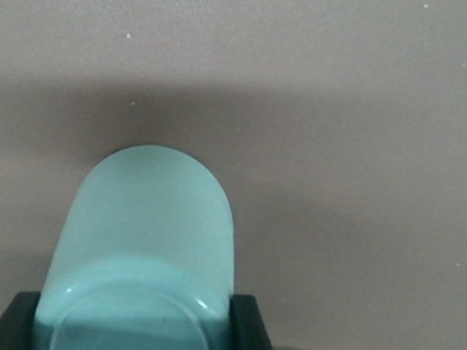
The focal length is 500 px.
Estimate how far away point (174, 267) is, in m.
0.128
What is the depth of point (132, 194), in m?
0.165
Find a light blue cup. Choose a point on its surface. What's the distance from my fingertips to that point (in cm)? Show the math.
Where the fingertips would meet: pixel (139, 319), depth ~ 16.4 cm
Light blue cup: pixel (133, 348), depth ~ 12.8 cm
Forward = object depth - fingertip depth = 12.8 - 16.4 = -3.6 cm
Right of the fingertips ~ 0.1 cm
Down from the fingertips ~ -0.6 cm
Total distance = sqrt(forward**2 + right**2 + down**2) = sqrt((-3.6)**2 + 0.1**2 + (-0.6)**2) = 3.7 cm
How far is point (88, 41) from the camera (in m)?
0.195
